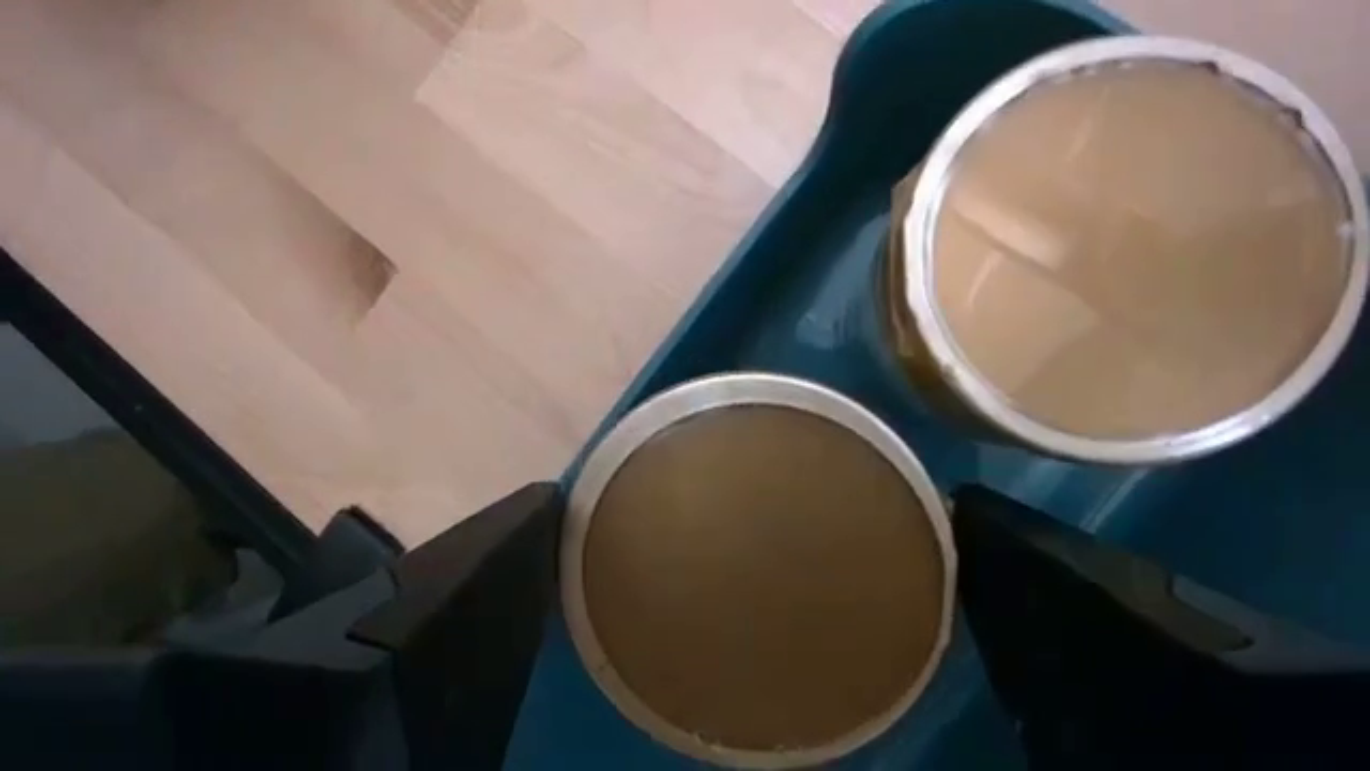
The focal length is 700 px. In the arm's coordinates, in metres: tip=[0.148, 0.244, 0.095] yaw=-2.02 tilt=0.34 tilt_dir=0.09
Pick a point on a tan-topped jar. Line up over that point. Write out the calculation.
Tan-topped jar: pixel (760, 566)
Going straight down, the gripper lands at: (757, 506)
Gap right in the picture: about 0.002 m
Gap up in the picture: about -0.006 m
Picture right, in the arm's axes = (cos(yaw), sin(yaw)) = (cos(-2.02), sin(-2.02)) = (-0.434, -0.901)
Picture up, in the arm's axes = (-sin(yaw), cos(yaw)) = (0.901, -0.434)
Move = gap right * picture right + gap up * picture up = 0.002 * (-0.434, -0.901) + (-0.006) * (0.901, -0.434) = (-0.006, 0.001) m
Target = tip + move = (0.148, 0.244) + (-0.006, 0.001) = (0.142, 0.245) m
Distance to move = sqrt((-0.006)^2 + 0.001^2) = 0.006 m
Lined up to begin with (within 0.02 m)? 0.006 < 0.02, so yes
